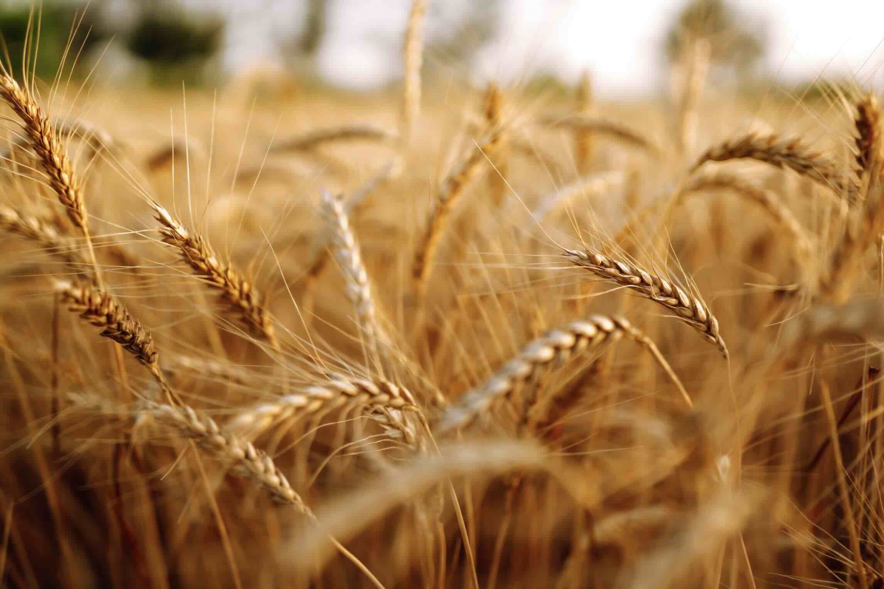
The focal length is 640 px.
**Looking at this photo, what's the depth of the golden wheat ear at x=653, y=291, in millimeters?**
The golden wheat ear at x=653, y=291 sits about 267 mm away.

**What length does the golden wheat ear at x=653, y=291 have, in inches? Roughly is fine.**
Approximately 3 in.

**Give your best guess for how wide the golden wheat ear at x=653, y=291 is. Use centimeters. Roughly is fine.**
It measures about 1 cm.

